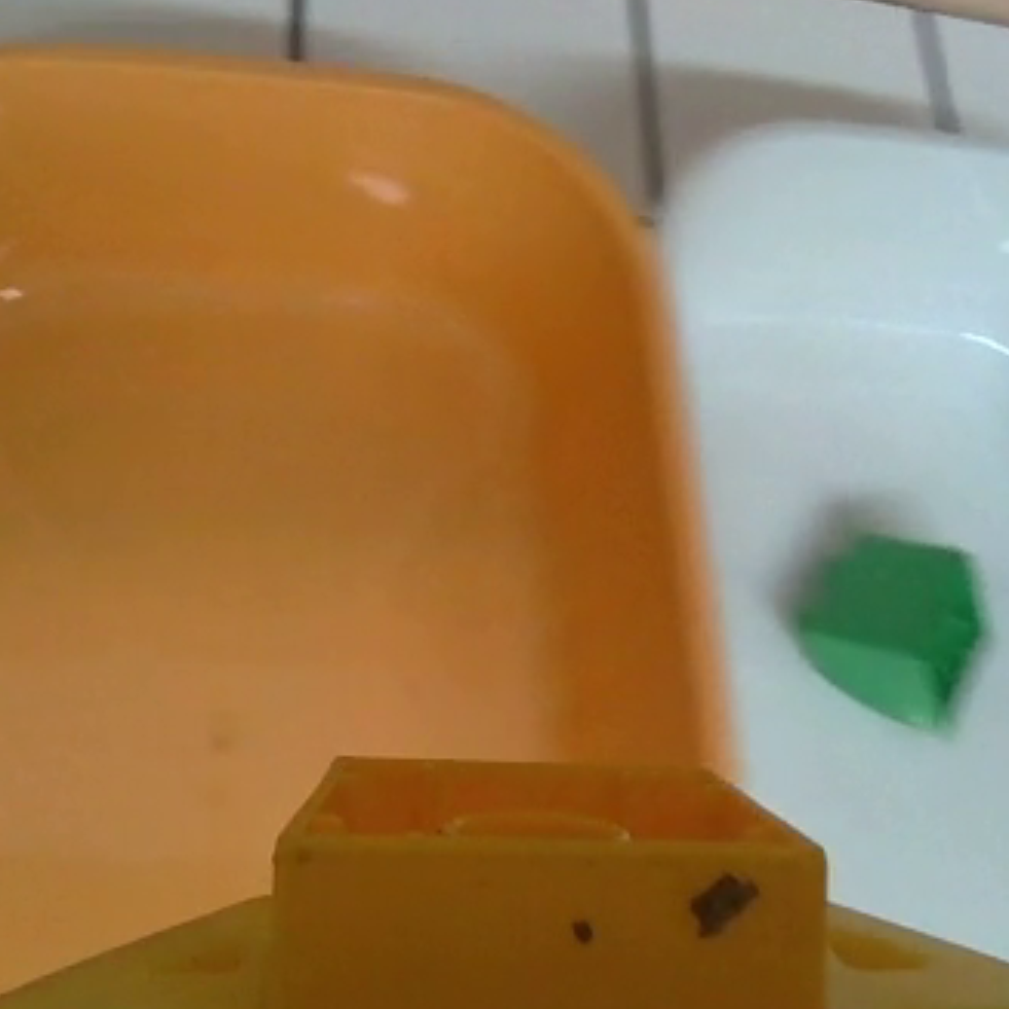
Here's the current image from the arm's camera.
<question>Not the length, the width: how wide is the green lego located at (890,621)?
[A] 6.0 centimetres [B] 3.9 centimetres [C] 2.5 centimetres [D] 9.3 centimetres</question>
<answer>[B] 3.9 centimetres</answer>
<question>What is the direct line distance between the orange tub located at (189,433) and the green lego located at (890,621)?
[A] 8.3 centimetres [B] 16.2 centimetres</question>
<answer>[B] 16.2 centimetres</answer>
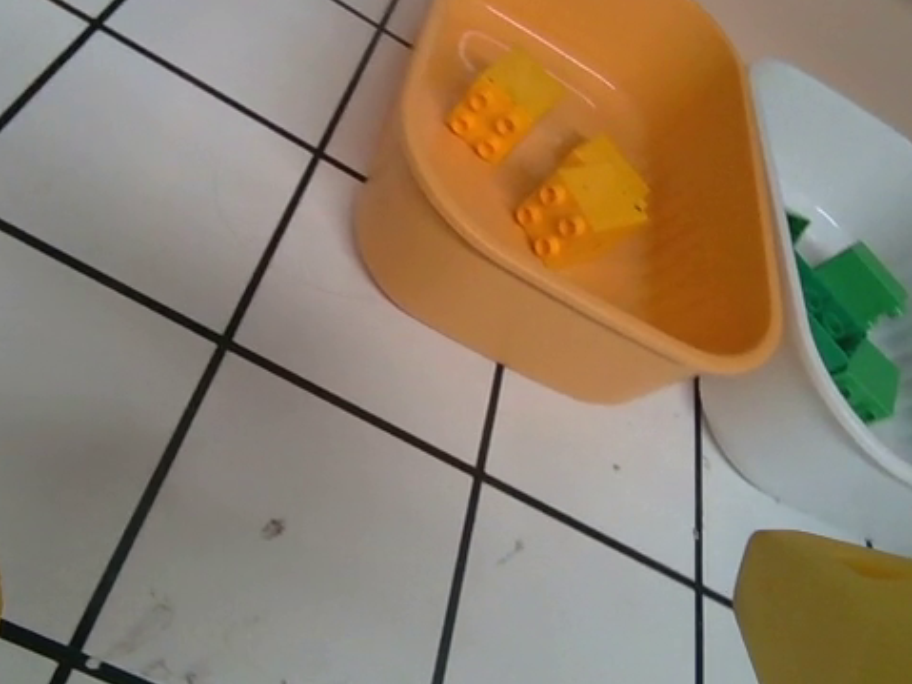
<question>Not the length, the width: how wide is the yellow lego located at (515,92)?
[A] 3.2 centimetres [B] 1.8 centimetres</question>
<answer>[A] 3.2 centimetres</answer>
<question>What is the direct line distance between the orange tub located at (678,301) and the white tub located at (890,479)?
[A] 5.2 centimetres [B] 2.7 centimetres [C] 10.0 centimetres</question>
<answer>[C] 10.0 centimetres</answer>
